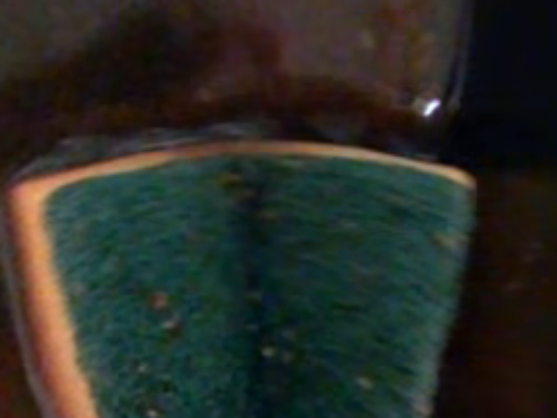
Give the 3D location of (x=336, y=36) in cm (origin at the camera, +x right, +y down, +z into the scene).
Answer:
(0.8, -2.4, 10.7)

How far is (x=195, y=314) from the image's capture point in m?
0.08

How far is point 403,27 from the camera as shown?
109 mm

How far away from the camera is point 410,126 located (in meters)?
0.11

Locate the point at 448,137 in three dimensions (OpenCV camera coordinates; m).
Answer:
(0.026, -0.011, 0.111)

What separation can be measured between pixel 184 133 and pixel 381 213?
0.103 ft

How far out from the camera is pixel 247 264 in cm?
8.5

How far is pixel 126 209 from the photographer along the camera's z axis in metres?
0.08

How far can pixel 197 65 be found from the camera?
4.02 inches

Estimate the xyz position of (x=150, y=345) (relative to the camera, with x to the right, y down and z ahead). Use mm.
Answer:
(-14, 15, 79)

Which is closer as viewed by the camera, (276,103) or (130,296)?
(130,296)

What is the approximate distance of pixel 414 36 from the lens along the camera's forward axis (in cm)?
10.9

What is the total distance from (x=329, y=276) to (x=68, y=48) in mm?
46

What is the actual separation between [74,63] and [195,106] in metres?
0.02

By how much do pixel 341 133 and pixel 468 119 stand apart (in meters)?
0.02

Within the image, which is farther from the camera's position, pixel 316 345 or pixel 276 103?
pixel 276 103

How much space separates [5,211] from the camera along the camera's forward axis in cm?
9.7

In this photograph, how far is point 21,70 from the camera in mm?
96

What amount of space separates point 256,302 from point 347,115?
0.119 ft

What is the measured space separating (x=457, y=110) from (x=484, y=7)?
0.02 m
